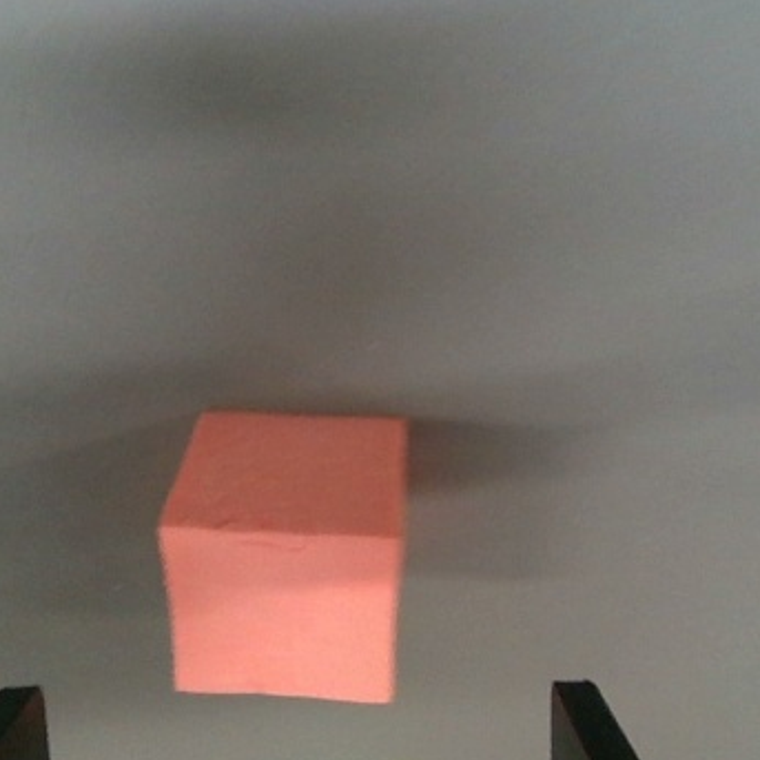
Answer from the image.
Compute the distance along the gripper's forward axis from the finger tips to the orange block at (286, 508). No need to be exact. 7 cm along the approach axis.
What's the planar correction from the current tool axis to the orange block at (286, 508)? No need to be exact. You'd move 1 cm to the left and 2 cm up.
